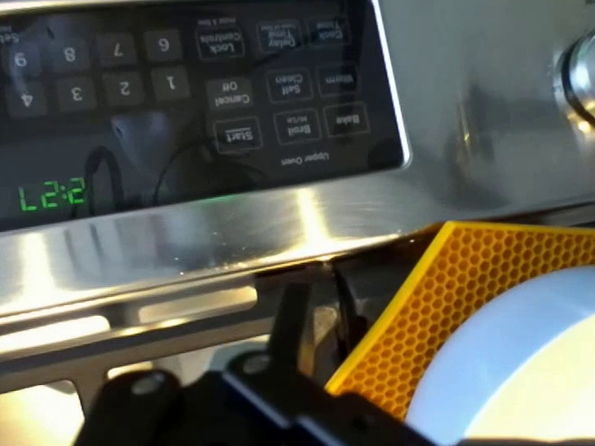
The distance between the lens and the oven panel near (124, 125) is 26 centimeters.
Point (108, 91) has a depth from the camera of 26 centimeters.
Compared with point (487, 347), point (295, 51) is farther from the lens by 6 centimeters.
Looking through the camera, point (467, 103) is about 28 centimeters away.
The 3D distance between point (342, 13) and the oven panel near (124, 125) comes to 11 centimeters.
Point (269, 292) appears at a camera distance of 26 centimeters.
